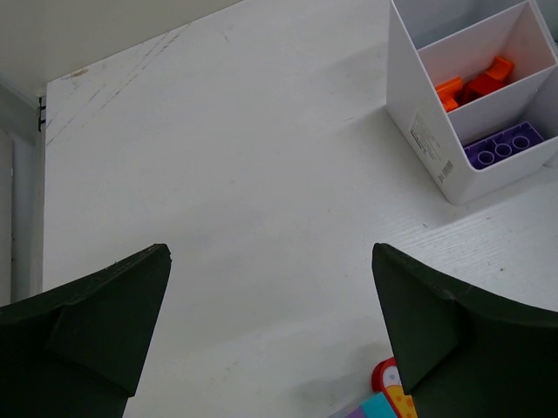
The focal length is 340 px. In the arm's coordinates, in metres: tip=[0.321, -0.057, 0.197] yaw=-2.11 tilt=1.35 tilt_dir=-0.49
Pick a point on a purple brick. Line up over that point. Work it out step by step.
Purple brick: at (504, 144)
Where the gripper would land: (319, 317)
Error right in the image ≈ 0.174 m
Error up in the image ≈ 0.130 m
Image right, in the arm's axes = (cos(yaw), sin(yaw)) = (cos(-2.11), sin(-2.11)) = (-0.513, -0.858)
Image up, in the arm's axes = (-sin(yaw), cos(yaw)) = (0.858, -0.513)
Move = error right × image right + error up × image up = 0.174 × (-0.513, -0.858) + 0.130 × (0.858, -0.513) = (0.022, -0.216) m
New position = tip + move = (0.321, -0.057) + (0.022, -0.216) = (0.343, -0.273) m
Length of the move = √(0.022² + (-0.216)²) = 0.217 m
Lined up already (within 0.02 m)? 0.217 ≥ 0.02, so no
